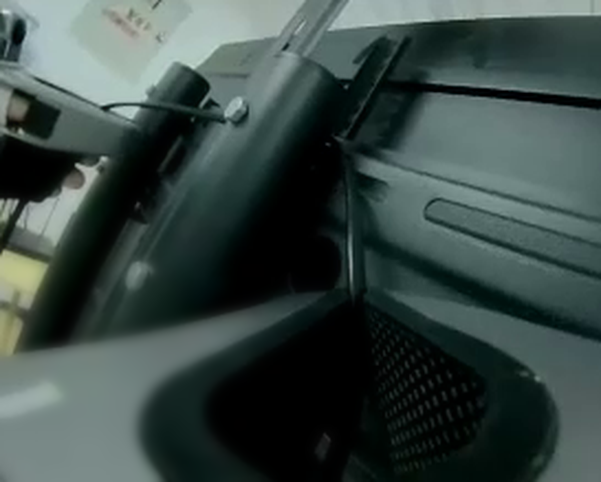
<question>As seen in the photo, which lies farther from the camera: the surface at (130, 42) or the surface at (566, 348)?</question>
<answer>the surface at (130, 42)</answer>
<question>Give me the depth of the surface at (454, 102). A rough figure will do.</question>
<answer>228 millimetres</answer>
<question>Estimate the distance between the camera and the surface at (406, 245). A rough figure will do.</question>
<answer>131 millimetres</answer>
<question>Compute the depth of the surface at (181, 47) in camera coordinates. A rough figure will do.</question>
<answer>1755 millimetres</answer>
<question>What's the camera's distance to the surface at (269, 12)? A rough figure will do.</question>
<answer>1995 millimetres</answer>
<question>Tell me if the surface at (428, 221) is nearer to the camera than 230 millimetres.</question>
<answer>yes</answer>
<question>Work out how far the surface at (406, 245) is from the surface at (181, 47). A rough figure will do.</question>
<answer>2132 millimetres</answer>
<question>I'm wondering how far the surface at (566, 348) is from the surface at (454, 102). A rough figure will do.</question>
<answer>219 millimetres</answer>
